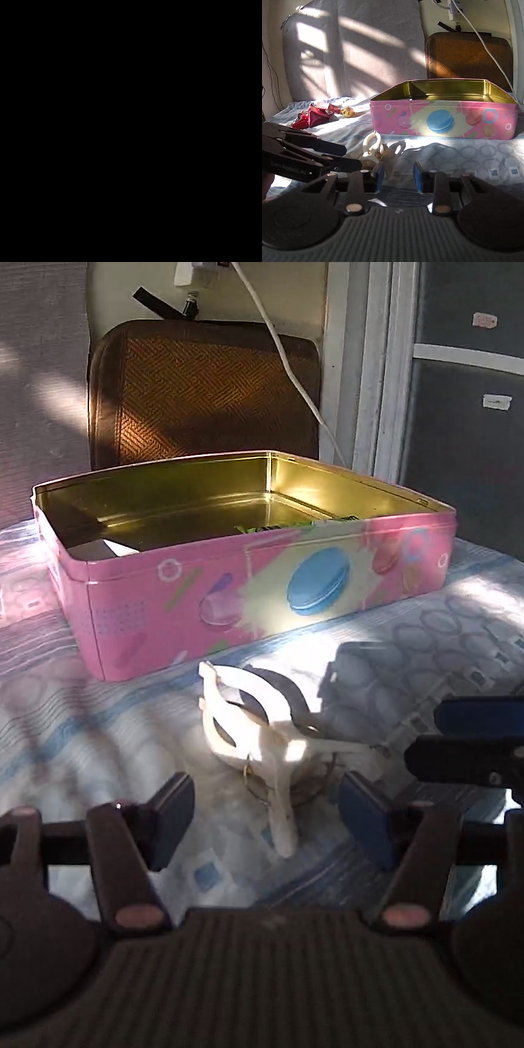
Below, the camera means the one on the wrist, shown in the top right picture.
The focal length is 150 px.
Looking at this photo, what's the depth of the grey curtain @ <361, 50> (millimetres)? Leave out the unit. 553
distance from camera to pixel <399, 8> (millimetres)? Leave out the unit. 440
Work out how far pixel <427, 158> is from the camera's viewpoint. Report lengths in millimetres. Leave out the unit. 216
